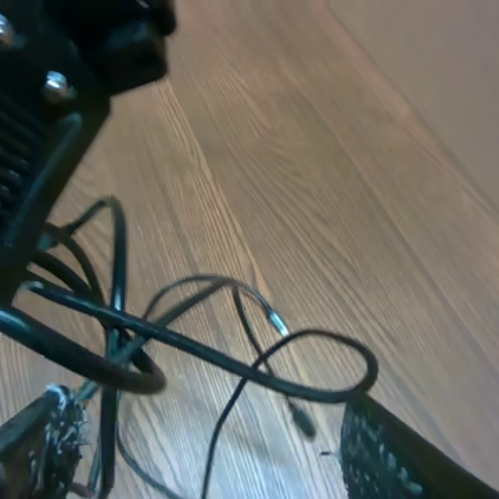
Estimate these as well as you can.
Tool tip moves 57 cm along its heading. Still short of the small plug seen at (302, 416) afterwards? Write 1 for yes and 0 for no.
0
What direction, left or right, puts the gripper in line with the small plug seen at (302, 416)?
right
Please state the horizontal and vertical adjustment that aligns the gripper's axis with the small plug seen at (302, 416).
right 8.7 cm, down 28.7 cm
